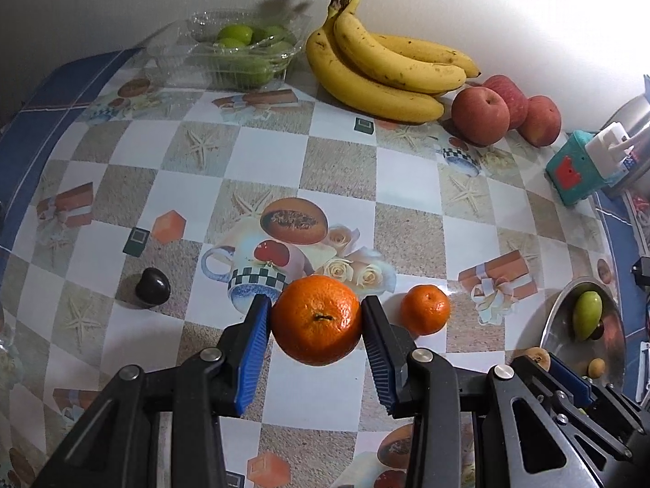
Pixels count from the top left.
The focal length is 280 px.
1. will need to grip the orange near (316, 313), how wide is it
3.6 cm
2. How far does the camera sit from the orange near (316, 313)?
10.3 cm
